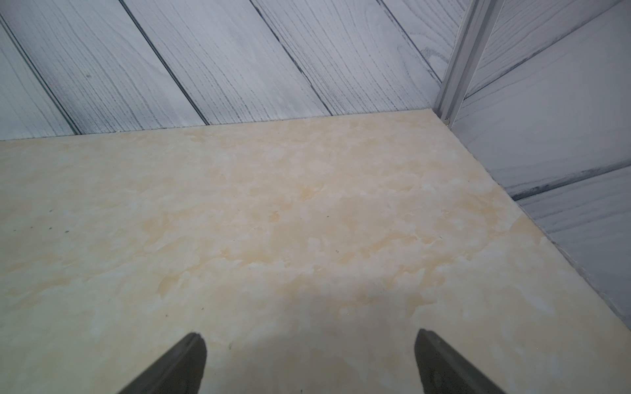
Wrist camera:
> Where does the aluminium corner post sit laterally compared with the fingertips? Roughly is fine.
From here, 228 millimetres to the right.
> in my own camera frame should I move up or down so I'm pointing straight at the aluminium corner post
The answer is up.
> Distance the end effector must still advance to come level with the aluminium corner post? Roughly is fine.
340 millimetres forward.
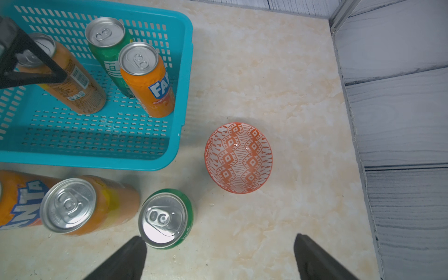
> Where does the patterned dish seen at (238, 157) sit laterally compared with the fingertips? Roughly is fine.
From here, 32 millimetres to the right.
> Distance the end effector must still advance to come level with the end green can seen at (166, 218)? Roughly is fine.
62 millimetres forward.
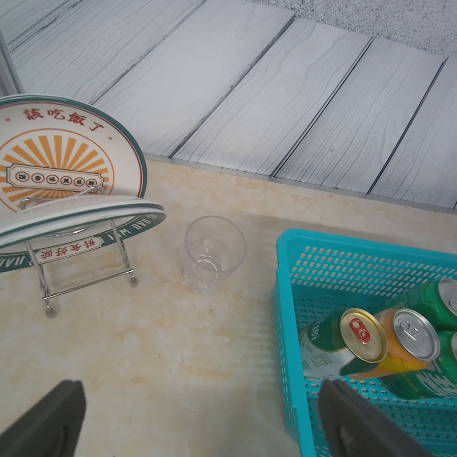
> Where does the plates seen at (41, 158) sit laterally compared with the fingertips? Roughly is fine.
From here, 158 millimetres to the left.
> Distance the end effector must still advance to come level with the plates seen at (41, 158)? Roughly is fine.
211 millimetres forward.
